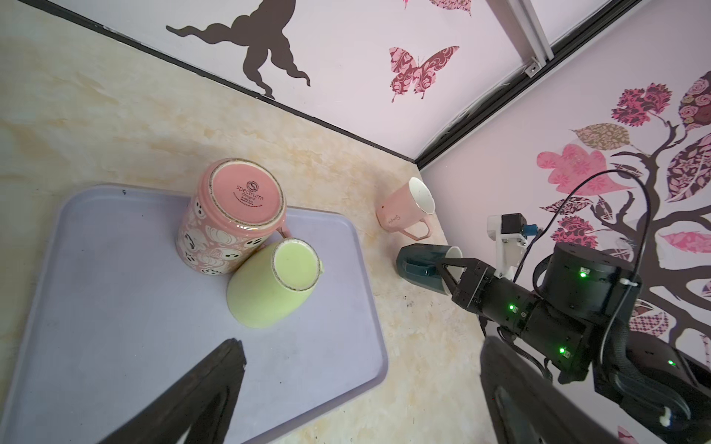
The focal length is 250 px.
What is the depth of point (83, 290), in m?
0.225
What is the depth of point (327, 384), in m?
0.332
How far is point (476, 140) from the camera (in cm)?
80.1
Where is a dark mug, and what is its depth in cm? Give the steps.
Pixel: (418, 256)
Edges: (420, 286), (434, 245)
Span in pixels = sqrt((434 - 420)^2 + (286 - 245)^2) = 43 px
Real span: about 7.8 cm
Distance = focal length * real span / span in pixels = 250 * 7.8 / 43 = 45.3 cm
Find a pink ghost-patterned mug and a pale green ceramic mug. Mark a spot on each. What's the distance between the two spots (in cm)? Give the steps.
Pink ghost-patterned mug: pixel (235, 213), depth: about 23.0 cm
Pale green ceramic mug: pixel (272, 284), depth: about 24.5 cm
Gap across the image: about 7.2 cm
Depth gap = 24.5 - 23.0 = 1.5 cm
Distance = sqrt(gap across the image^2 + depth gap^2) = sqrt(7.2^2 + 1.5^2) = 7.4 cm
